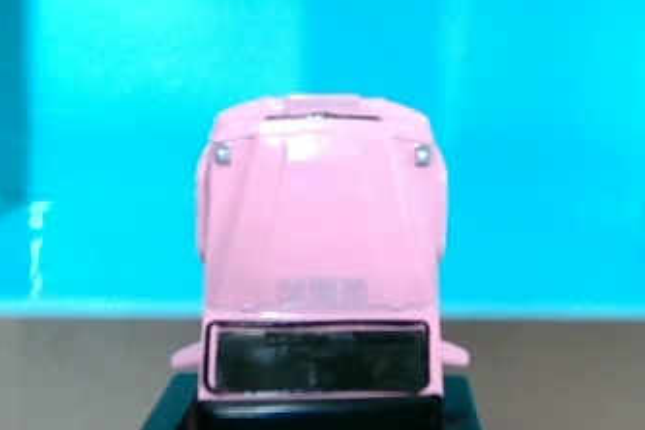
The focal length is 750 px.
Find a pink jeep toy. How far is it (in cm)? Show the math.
Location: (318, 186)
Opposite edges: (312, 95), (320, 395)
Span in the image = √((320 - 312)² + (395 - 95)²) = 300 px
Physical span ≈ 6.0 cm
Distance from the camera = focal length × physical span / span in the image = 750 × 6.0 / 300 = 15.0 cm
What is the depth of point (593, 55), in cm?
35.5
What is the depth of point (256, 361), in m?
0.138
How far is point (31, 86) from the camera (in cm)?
30.3
